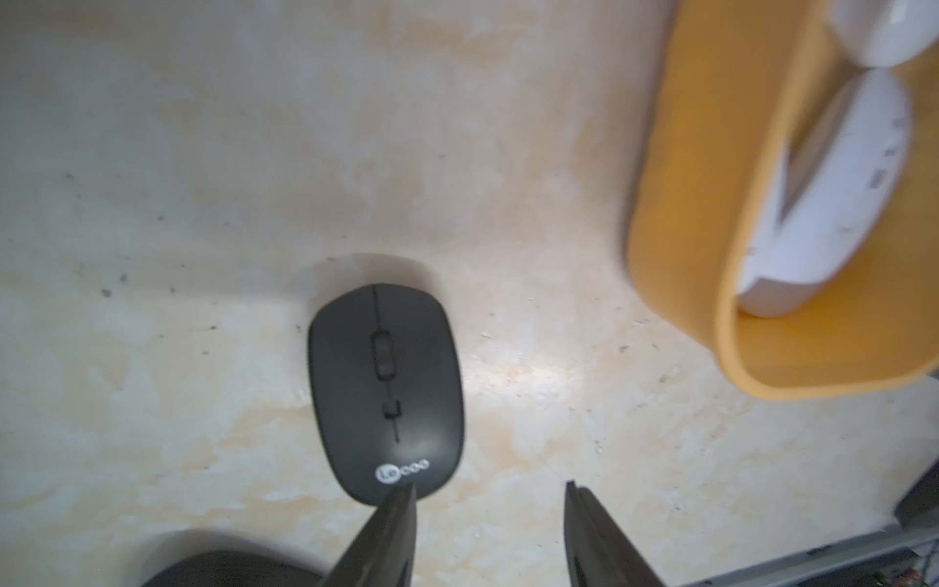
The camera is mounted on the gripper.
Suppose the robot picks up the white mouse at (x=849, y=160), then the black mouse at (x=386, y=386). Which way does its hand move between the picks, left or right? Answer: Left
Which way, left or right in the camera's view, would the white mouse at (x=849, y=160) move if kicked on the side turned toward the black mouse at (x=386, y=386)? Answer: Right
Would shoving the yellow box at (x=758, y=68) leftward bring it closer to the middle of the picture? Answer: Yes
The yellow box at (x=758, y=68) should sit in the middle of the final image. Trimming is not allowed, only adding canvas: which side, left or right? Answer: Right
